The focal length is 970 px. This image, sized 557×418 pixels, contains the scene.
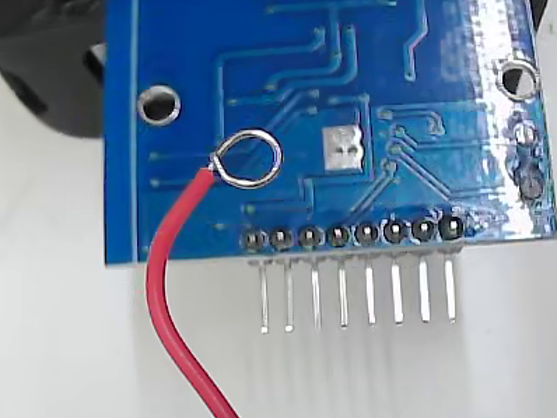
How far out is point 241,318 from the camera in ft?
0.848

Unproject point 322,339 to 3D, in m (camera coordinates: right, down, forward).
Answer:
(0.012, 0.034, 0.255)

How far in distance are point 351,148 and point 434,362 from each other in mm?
87

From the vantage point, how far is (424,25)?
7.44 inches

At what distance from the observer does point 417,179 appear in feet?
0.600

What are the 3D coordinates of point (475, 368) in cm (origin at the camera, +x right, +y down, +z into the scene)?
(5.1, 4.2, 24.8)

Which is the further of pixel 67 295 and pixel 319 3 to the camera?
pixel 67 295

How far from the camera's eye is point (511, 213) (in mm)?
180

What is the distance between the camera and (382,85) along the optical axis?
0.614 feet

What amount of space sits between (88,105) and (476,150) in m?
0.112

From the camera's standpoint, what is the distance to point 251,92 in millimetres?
189

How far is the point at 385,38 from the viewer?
7.45 inches

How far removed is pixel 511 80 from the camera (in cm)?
18.6

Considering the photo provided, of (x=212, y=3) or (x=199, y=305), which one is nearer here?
(x=212, y=3)

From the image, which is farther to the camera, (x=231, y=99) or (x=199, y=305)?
(x=199, y=305)

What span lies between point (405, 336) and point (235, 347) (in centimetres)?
4.5

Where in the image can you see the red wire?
(158, 302)

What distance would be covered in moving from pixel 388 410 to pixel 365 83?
3.91 inches
